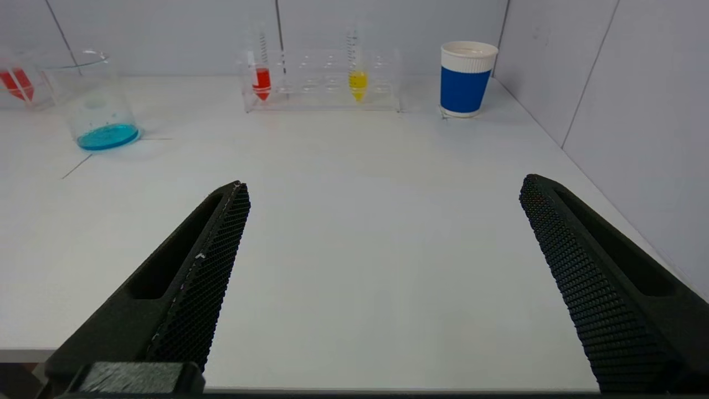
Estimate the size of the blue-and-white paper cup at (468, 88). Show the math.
Physical size ≈ 10.9 cm
Opposite edges: (468, 117), (469, 41)
Size in pixels = √((469 - 468)² + (117 - 41)²) = 76 px
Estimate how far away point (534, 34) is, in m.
0.527
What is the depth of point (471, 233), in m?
0.325
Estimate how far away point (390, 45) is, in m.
0.658
